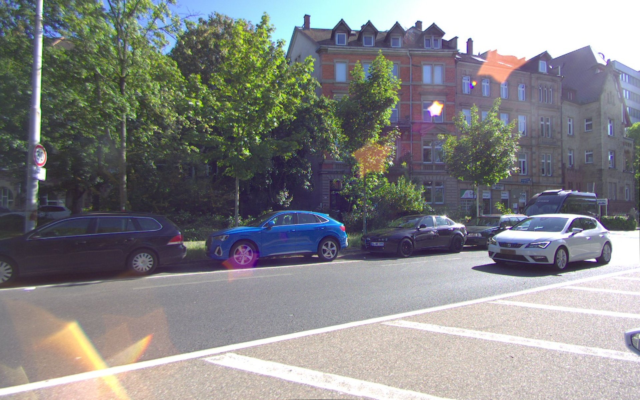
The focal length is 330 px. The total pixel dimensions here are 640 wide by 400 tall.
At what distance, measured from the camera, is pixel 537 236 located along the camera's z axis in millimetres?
8866

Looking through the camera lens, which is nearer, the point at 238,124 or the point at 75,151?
the point at 238,124

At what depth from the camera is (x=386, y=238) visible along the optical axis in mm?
11125

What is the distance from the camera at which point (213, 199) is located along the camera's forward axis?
16.5 metres

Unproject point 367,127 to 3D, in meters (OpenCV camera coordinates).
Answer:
(1.90, -3.06, 13.92)

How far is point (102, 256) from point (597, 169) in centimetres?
4609

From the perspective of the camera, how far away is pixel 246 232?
9.45 metres

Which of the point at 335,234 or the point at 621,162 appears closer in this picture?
the point at 335,234

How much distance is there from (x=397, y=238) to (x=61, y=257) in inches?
360

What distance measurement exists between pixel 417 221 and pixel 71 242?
998 centimetres

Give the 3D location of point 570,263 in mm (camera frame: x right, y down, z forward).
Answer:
(6538, 1555, 8665)

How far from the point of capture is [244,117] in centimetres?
1069

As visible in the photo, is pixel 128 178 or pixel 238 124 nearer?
pixel 238 124

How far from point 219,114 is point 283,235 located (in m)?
4.42

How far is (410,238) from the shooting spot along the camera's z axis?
11.4m

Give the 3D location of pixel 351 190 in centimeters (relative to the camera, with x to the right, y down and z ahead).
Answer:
(185, -70, 2098)

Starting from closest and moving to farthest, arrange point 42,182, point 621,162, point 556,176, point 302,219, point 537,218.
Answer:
point 302,219 < point 537,218 < point 42,182 < point 556,176 < point 621,162

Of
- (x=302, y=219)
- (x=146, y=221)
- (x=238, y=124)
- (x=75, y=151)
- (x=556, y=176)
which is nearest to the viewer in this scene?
(x=146, y=221)

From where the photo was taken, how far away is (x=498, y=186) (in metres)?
33.8

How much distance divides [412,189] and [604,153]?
32118mm

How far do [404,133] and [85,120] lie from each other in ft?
82.4

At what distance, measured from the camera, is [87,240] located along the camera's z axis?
23.9ft

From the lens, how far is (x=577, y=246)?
9.06m
